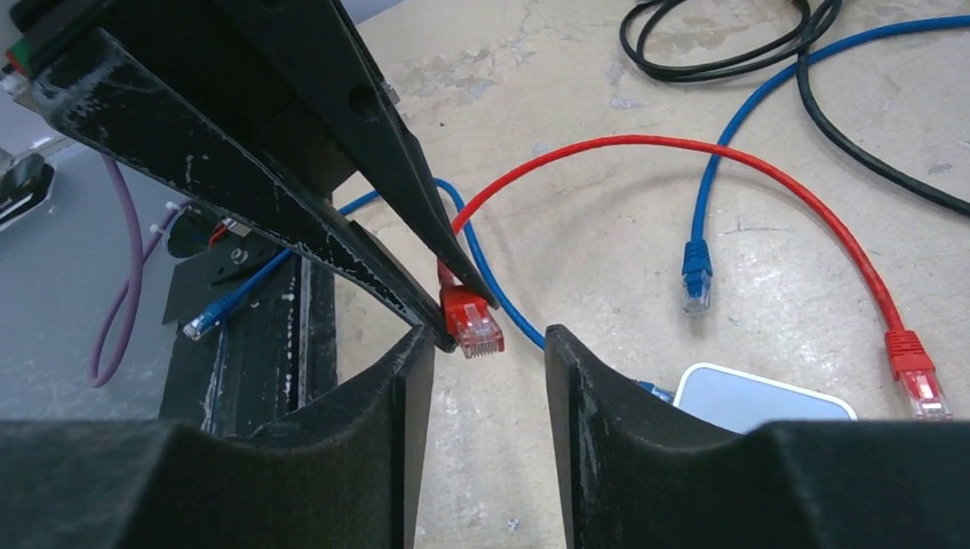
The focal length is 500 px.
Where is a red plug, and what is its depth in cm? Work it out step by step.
Pixel: (472, 326)
Edges: (448, 331), (489, 310)
Span in the image = √((489 - 448)² + (331 - 310)²) = 46 px
Physical span ≈ 1.4 cm
Distance from the camera = focal length · physical span / span in the image = 500 · 1.4 / 46 = 15.2 cm
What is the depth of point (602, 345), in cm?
27.6
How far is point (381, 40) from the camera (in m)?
0.551
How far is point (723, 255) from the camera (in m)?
0.278
